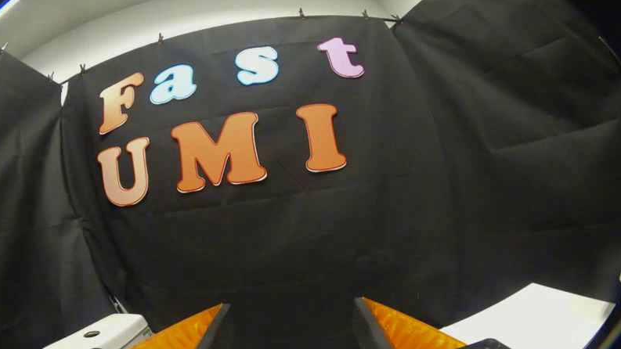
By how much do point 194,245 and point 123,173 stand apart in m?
0.54

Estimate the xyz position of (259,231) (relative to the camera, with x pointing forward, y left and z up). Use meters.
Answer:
(1.017, 0.209, -0.266)

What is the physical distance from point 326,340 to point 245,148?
1088mm

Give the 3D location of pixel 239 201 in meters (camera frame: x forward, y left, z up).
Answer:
(1.016, 0.291, -0.124)

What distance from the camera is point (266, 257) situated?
1001 mm

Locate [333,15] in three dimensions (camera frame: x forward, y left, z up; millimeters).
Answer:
(1245, -157, 1105)

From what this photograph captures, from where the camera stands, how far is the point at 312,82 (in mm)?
1131

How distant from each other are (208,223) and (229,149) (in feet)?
1.22

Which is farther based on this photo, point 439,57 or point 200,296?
point 439,57

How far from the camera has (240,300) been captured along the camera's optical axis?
978 millimetres

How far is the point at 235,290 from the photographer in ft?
3.21

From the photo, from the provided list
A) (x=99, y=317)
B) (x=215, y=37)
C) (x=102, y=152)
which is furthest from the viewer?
(x=215, y=37)

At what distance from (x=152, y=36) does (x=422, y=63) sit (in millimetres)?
1598

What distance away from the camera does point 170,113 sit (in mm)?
1046

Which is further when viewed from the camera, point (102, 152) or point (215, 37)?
point (215, 37)

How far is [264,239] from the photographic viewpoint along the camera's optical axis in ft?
3.33

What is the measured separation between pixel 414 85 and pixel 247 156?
0.90 m

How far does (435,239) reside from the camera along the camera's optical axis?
102.1cm

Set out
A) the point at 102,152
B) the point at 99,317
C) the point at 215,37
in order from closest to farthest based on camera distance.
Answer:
the point at 99,317 → the point at 102,152 → the point at 215,37

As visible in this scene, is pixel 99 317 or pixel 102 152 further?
pixel 102 152

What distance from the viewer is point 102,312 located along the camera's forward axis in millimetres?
743

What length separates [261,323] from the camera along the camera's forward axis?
3.195ft

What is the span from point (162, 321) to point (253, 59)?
63.16 inches
